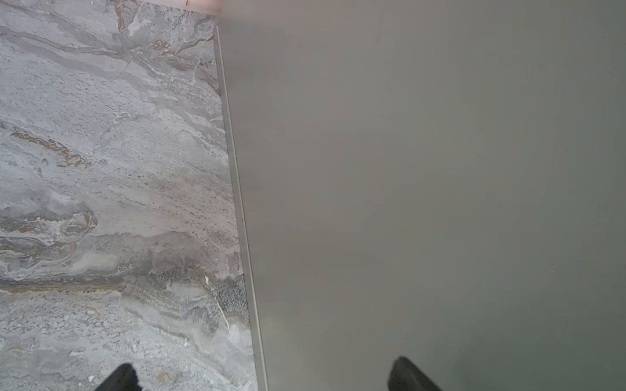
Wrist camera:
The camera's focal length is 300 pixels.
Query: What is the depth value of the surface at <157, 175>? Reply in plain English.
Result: Roughly 28.3 centimetres from the viewpoint.
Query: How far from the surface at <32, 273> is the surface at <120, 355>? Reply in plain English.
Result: Roughly 9.4 centimetres.
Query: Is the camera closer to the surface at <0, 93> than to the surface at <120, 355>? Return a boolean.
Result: false
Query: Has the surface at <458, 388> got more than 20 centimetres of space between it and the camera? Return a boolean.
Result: false
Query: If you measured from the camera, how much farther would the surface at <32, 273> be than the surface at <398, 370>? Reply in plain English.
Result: The surface at <32, 273> sits 10.8 centimetres further back.
